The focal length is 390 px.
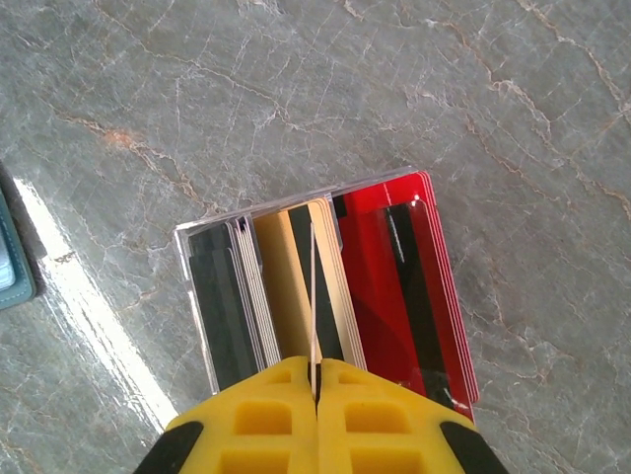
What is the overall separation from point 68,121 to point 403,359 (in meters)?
0.208

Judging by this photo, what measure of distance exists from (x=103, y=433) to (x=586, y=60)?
1.074 ft

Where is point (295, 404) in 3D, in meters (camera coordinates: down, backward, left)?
(0.031, -0.070, 0.004)

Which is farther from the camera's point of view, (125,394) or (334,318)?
(125,394)

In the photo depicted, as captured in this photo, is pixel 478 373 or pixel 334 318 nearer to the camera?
pixel 334 318

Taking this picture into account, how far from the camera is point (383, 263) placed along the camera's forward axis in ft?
0.486

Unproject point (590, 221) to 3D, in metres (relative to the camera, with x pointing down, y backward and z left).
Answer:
(-0.006, -0.203, -0.144)

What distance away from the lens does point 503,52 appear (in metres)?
0.202

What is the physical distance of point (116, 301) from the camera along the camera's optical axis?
8.15 inches

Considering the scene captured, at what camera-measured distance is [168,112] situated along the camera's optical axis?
205 mm

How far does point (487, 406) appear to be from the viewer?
20.5cm

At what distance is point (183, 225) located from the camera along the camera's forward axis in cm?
20.1

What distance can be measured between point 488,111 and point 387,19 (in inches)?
2.84

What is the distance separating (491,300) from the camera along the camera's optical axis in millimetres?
204

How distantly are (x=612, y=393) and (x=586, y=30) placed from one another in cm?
19.3

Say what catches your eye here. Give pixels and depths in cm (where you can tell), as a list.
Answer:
- clear box (183,242)
- thin card (314,296): 14.6 cm

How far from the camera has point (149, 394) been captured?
0.681 ft
